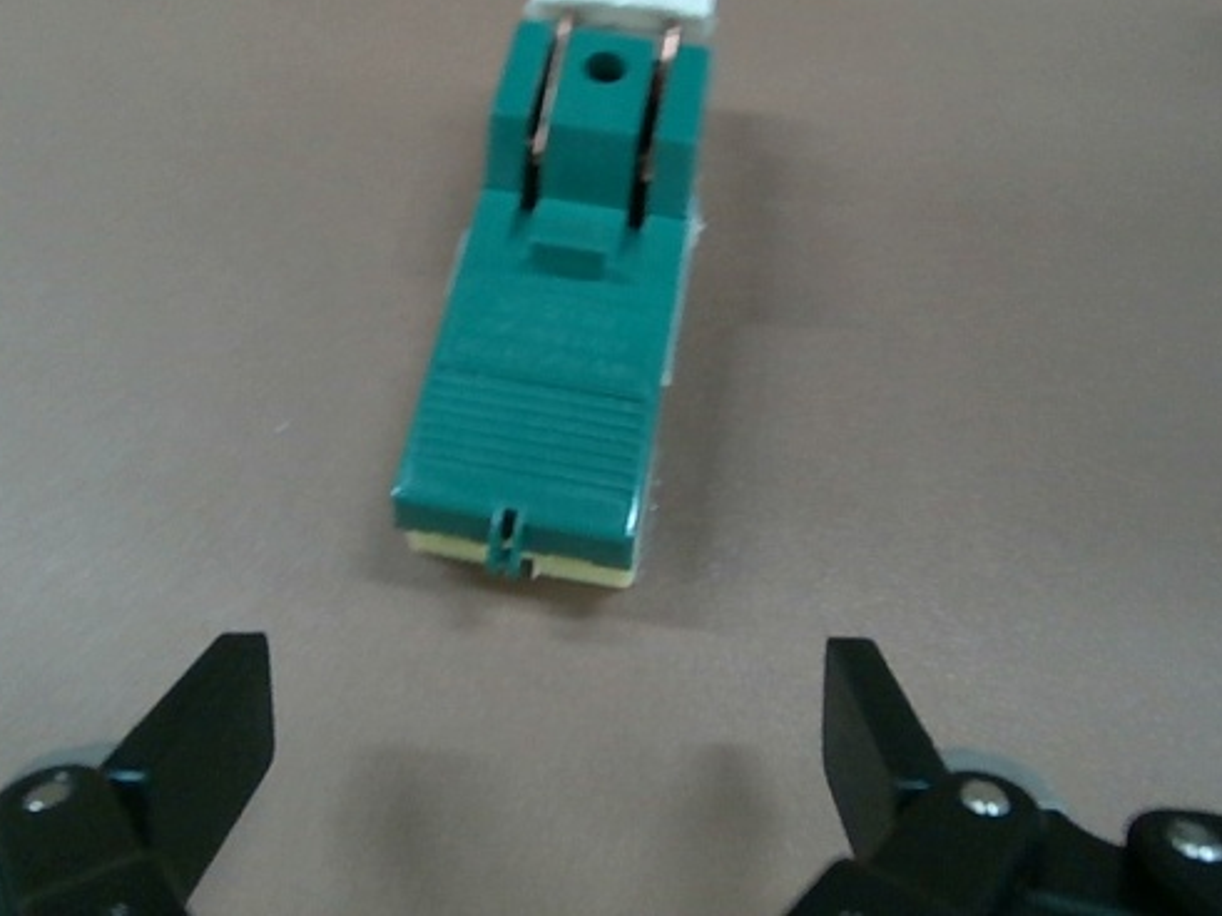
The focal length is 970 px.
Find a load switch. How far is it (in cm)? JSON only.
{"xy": [563, 344], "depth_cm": 18.0}
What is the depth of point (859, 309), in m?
0.222
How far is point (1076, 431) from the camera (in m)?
0.209
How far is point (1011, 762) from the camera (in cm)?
17.3
